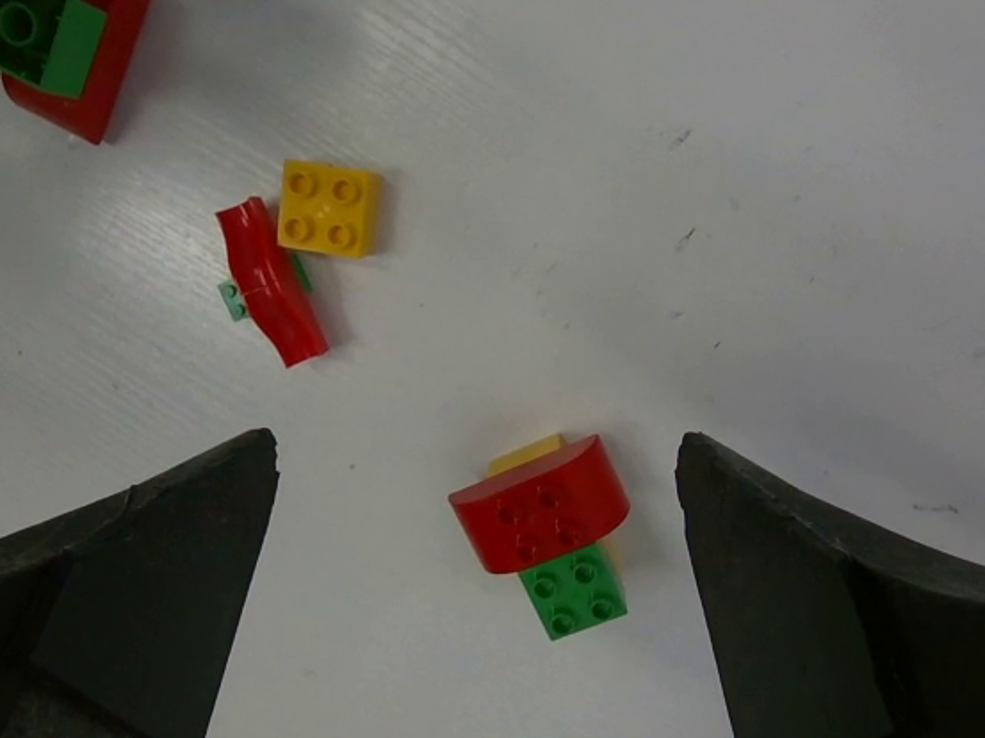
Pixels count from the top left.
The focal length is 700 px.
### Suppose the red curved lego near (542, 510) was accidentally set down in the green brick near (34, 32)'s spot. To return it, should it go left or right in this view? Return JSON.
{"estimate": "right"}

### Which side of the green brick near (34, 32) is the inner side, facing the yellow lego near (328, 207), in the image, right or left? Return JSON.
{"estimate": "right"}

### With the camera turned upside down around its lens axis, which side of the yellow lego near (328, 207) would the red curved lego near (542, 510) be on, right or left? Return JSON.
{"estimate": "left"}

### Scanning this photo from top to bottom, which do you reach first, the yellow lego near (328, 207) or the red curved lego near (542, 510)? Return JSON.
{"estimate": "the yellow lego"}

